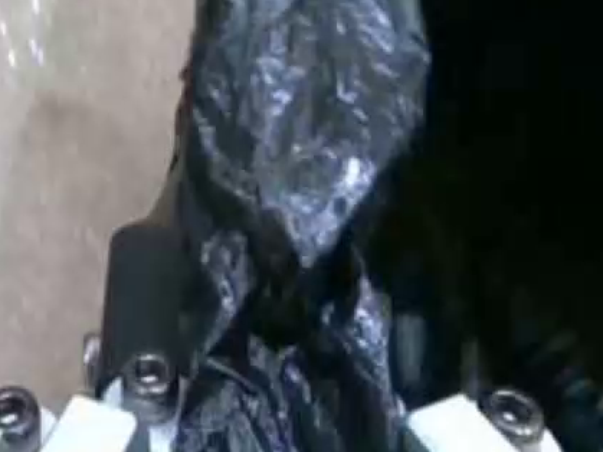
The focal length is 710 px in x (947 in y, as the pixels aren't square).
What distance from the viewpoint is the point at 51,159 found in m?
0.36

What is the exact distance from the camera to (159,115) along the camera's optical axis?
0.39m

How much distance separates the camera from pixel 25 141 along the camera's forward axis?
14.18 inches

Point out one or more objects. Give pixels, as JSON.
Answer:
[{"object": "black bag", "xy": [305, 108]}]

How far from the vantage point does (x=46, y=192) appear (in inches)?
14.03

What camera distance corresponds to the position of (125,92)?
0.39 m

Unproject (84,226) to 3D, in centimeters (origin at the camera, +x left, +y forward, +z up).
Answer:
(11.4, 35.8, -0.1)

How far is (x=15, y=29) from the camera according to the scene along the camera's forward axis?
1.232 feet

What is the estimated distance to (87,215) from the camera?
360 mm

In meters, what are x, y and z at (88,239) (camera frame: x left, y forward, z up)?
(0.111, 0.357, -0.006)

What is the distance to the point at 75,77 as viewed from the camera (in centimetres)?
37.9
